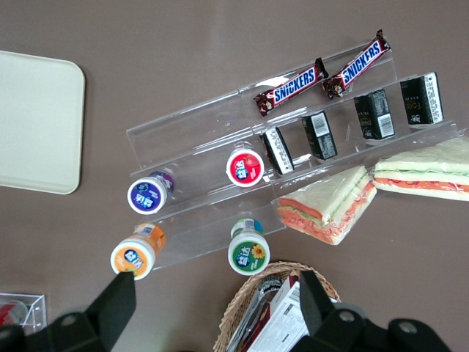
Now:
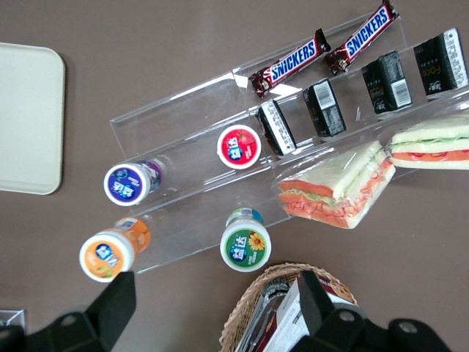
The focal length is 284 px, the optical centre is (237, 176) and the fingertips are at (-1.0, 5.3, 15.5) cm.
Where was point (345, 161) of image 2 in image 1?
[334, 187]
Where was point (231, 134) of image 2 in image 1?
[239, 158]
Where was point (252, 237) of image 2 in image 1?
[255, 248]
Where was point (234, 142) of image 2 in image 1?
[241, 164]
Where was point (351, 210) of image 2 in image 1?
[336, 230]
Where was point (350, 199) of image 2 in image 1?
[336, 221]
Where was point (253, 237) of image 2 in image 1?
[256, 247]
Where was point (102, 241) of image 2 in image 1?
[129, 247]
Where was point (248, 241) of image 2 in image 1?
[251, 251]
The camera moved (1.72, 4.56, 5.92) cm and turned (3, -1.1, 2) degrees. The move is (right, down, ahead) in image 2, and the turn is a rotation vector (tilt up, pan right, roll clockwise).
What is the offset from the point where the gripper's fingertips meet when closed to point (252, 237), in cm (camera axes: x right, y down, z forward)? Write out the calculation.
Same point in image 1: (255, 248)
Lens distortion: small
Corrected for the turn = (255, 248) rotated by (-3, 1.1, -2) degrees = (264, 263)
Shift in y = 263 − 237 = 26 px
Pixels from centre = 263 − 176 = 87 px
Depth = (focal length × move down − pixels from centre × move ahead) ÷ shift = (284 × 4.56 − 87 × 5.92) ÷ 26 = (1295.04 − 515.04) ÷ 26 = 780 ÷ 26 = 30.0 cm
Right of the camera = (x − centre x) × depth ÷ focal length = (252 − 237) × 30.0 ÷ 284 = 1.6 cm
Down from the camera = (y − centre y) × depth ÷ focal length = (237 − 176) × 30.0 ÷ 284 = 6.4 cm
Offset = (right, down, depth) − fingertips = (1.6, 6.4, 30.0) − (-1.0, 5.3, 15.5) = (2.6, 1.1, 14.5) cm
Between the fingers? no
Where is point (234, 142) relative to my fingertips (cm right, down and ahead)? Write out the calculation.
Same point in image 1: (241, 164)
Lens distortion: small
Corrected for the turn = (241, 164) rotated by (-3, 1.1, -2) degrees = (246, 179)
Shift in y = 179 − 142 = 37 px
Pixels from centre = 179 − 176 = 3 px
Depth = (focal length × move down − pixels from centre × move ahead) ÷ shift = (284 × 4.56 − 3 × 5.92) ÷ 37 = (1295.04 − 17.76) ÷ 37 = 1277.28 ÷ 37 = 34.5 cm
Right of the camera = (x − centre x) × depth ÷ focal length = (234 − 237) × 34.5 ÷ 284 = -0.4 cm
Down from the camera = (y − centre y) × depth ÷ focal length = (142 − 176) × 34.5 ÷ 284 = -4.1 cm
Offset = (right, down, depth) − fingertips = (-0.4, -4.1, 34.5) − (-1.0, 5.3, 15.5) = (0.6, -9.4, 19.0) cm
Between the fingers? no
